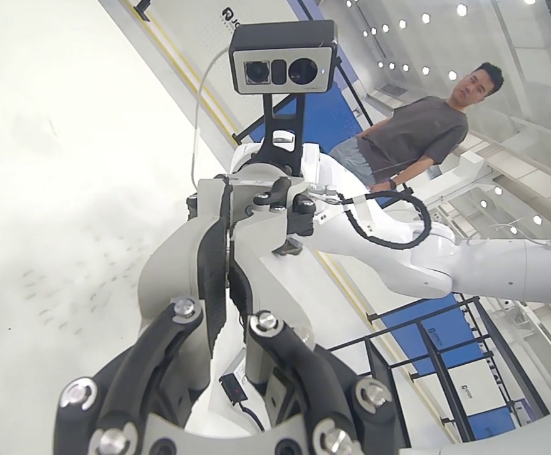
From the viewpoint of this photo, the surface at (493, 452) is 0.32 metres away.
From the viewpoint of this photo, the surface at (272, 91) is 0.21 metres away.
From the viewpoint of this photo, the surface at (321, 315) is 3.47 metres away.
From the viewpoint of this photo, the surface at (224, 131) is 3.01 metres away.
From the viewpoint of this photo, the surface at (92, 254) is 0.25 metres away.
